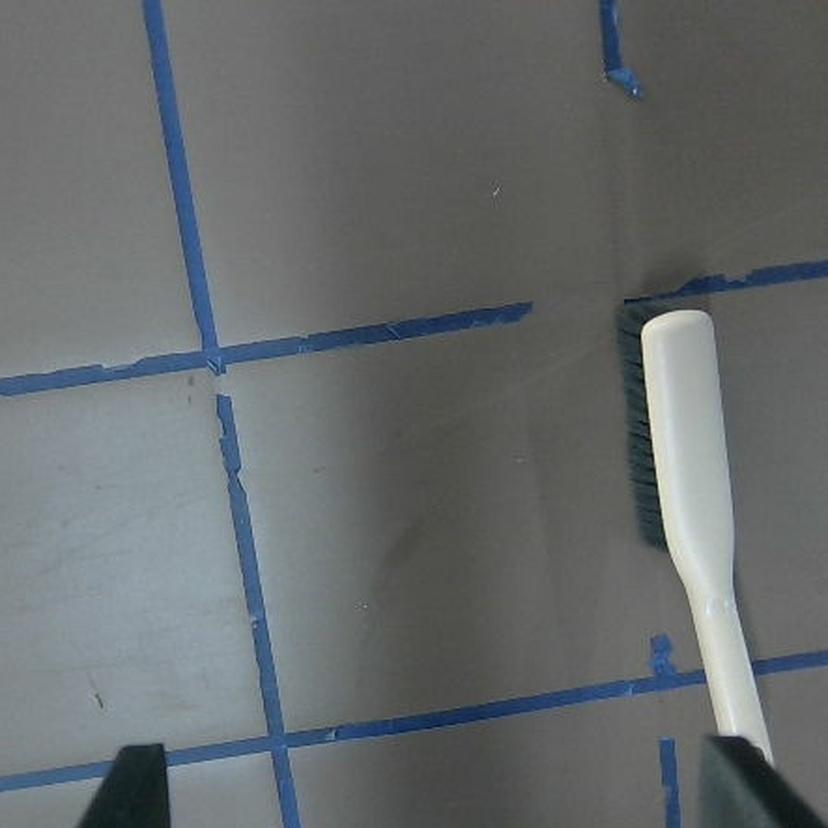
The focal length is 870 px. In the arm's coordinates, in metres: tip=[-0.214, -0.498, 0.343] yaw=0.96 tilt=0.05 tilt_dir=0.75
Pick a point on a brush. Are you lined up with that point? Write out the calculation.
Brush: pixel (668, 346)
Where the gripper would land: (357, 477)
Gap right in the picture ≈ 0.164 m
Gap up in the picture ≈ 0.072 m
Picture right, in the arm's axes = (cos(yaw), sin(yaw)) = (cos(0.96), sin(0.96)) = (0.574, 0.819)
Picture up, in the arm's axes = (-sin(yaw), cos(yaw)) = (-0.819, 0.574)
Move = gap right × picture right + gap up × picture up = 0.164 × (0.574, 0.819) + 0.072 × (-0.819, 0.574) = (0.035, 0.176) m
New position = tip + move = (-0.214, -0.498) + (0.035, 0.176) = (-0.179, -0.322) m
Length of the move = √(0.035² + 0.176²) = 0.179 m
Lined up (within 0.02 m)? 0.179 ≥ 0.02, so no
